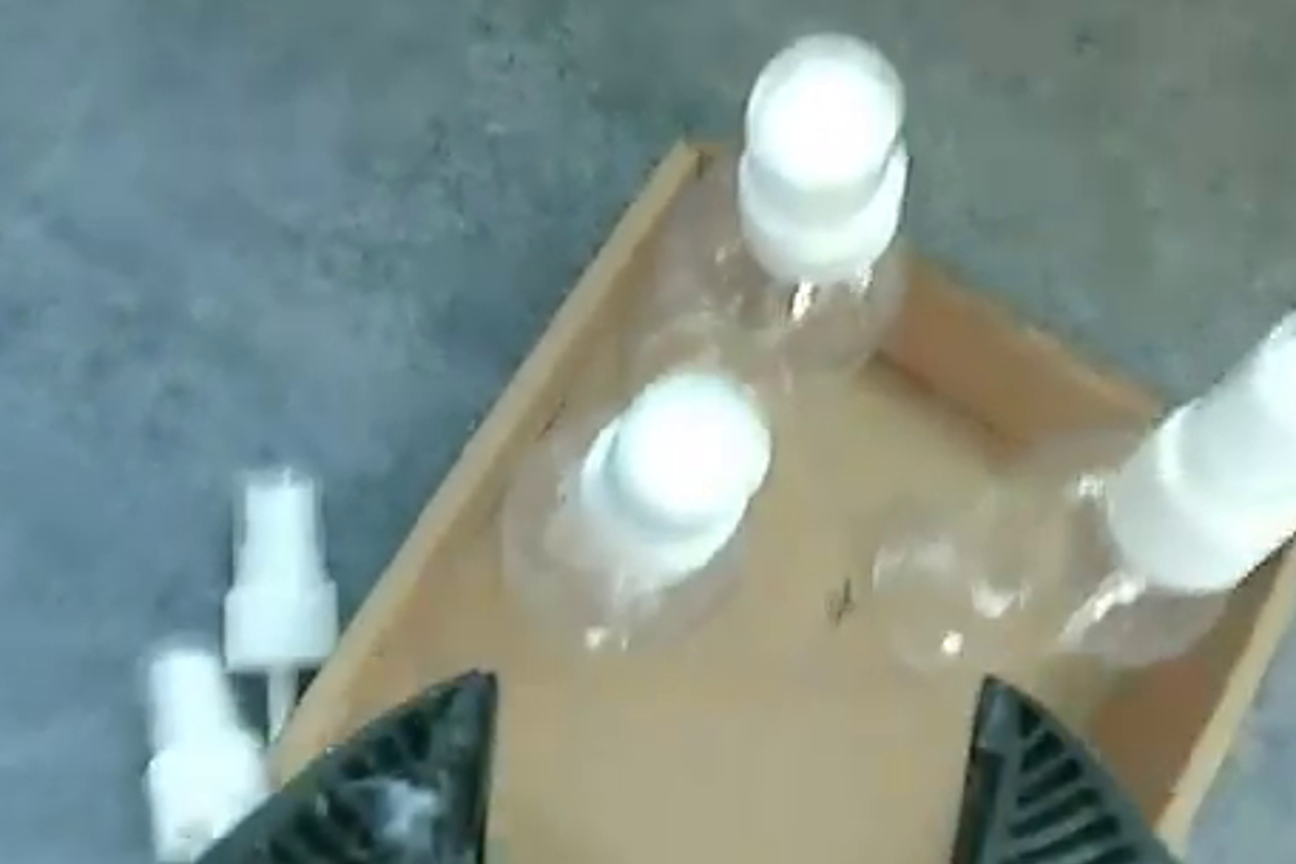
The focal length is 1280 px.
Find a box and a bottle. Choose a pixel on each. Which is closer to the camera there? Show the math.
Box: at (723, 814), depth ≈ 27.5 cm
Bottle: at (1107, 547), depth ≈ 19.8 cm
Depths: 19.8 < 27.5
Closer: bottle
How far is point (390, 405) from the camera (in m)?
0.286
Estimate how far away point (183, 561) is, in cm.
27.5
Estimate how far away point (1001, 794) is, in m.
0.104
